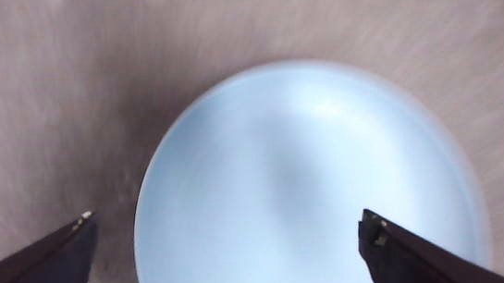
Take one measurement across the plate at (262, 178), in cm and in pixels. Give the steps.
Actual size ~ 21.0 cm
Edges: (137, 210), (485, 210)
Size in pixels = 485 - 137 = 348 px
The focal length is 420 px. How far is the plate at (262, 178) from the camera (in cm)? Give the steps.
Distance = focal length * actual size / size in pixels = 420 * 21.0 / 348 = 25.3 cm
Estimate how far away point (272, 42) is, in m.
0.295
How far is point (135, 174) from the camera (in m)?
0.261
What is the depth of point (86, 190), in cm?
25.6
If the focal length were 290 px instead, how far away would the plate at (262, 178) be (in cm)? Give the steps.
Distance = focal length * actual size / size in pixels = 290 * 21.0 / 348 = 17.5 cm
